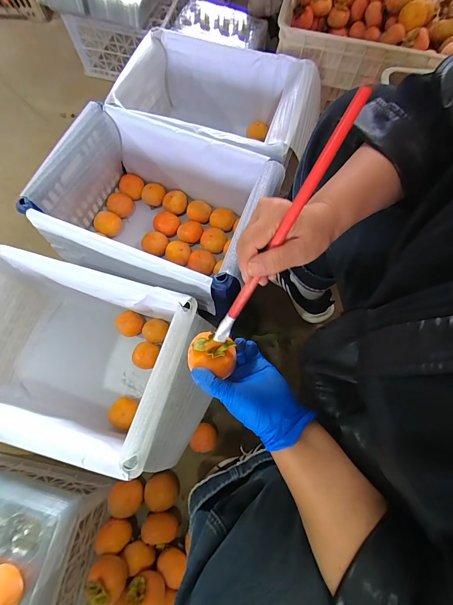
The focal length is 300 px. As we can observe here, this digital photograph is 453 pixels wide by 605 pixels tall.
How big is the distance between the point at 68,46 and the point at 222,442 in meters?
1.308

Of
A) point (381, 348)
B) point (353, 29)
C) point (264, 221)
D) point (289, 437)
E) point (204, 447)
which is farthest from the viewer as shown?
point (353, 29)

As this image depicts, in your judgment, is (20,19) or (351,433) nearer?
(351,433)

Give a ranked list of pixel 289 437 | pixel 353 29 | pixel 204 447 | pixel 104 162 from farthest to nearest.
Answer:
1. pixel 353 29
2. pixel 104 162
3. pixel 204 447
4. pixel 289 437

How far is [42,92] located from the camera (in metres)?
0.958

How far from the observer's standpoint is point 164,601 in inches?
20.33

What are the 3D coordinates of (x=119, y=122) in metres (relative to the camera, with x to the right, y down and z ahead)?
(-0.235, -0.396, 0.652)

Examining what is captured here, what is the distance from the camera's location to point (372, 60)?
70.7 cm

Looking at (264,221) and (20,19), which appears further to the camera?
(20,19)

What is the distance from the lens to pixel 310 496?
0.290 metres

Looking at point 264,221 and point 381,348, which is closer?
point 381,348

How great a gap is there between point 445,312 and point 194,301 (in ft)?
1.258

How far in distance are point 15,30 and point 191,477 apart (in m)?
1.586

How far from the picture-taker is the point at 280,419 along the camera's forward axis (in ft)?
1.035

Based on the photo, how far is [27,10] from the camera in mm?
1069

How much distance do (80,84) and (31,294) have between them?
793 millimetres

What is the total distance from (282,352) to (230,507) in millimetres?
410

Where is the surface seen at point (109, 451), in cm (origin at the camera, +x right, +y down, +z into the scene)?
(-18.3, 23.3, 46.1)

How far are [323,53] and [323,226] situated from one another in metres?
0.705

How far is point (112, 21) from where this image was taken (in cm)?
82.2

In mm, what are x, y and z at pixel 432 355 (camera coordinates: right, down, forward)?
(124, 32, 178)

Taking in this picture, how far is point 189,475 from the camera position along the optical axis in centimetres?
64.6

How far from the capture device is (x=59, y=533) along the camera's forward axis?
416 millimetres
